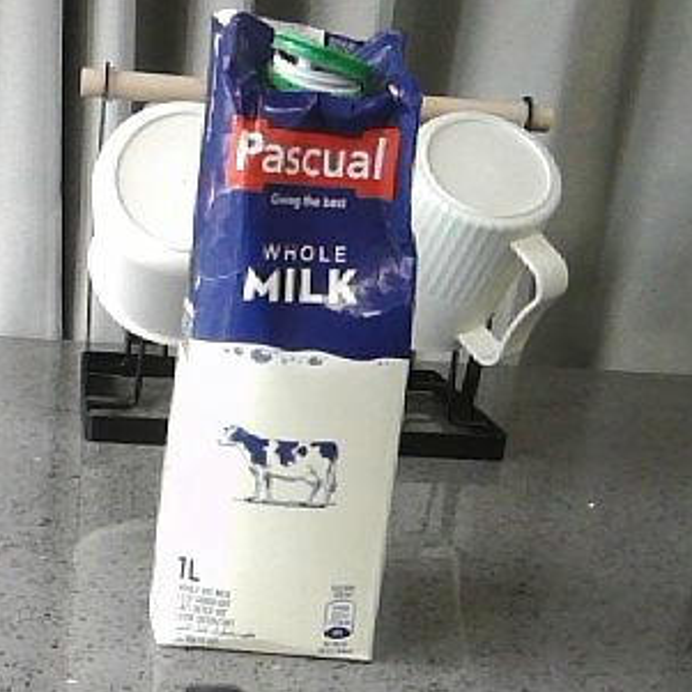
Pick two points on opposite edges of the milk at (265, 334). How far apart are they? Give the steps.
Real size ≈ 6.9 cm
Edge pixels: (185, 326), (411, 351)
Size in pixels = √((411 - 185)² + (351 - 326)²) = 227 px
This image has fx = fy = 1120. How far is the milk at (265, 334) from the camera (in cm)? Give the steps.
Distance from the camera = focal length · real size / size in pixels = 1120 · 6.9 / 227 = 34.0 cm
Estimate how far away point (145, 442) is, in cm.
57.4
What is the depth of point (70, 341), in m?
0.76
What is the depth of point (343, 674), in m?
0.37
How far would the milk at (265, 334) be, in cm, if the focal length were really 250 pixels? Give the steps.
Distance from the camera = focal length · real size / size in pixels = 250 · 6.9 / 227 = 7.6 cm
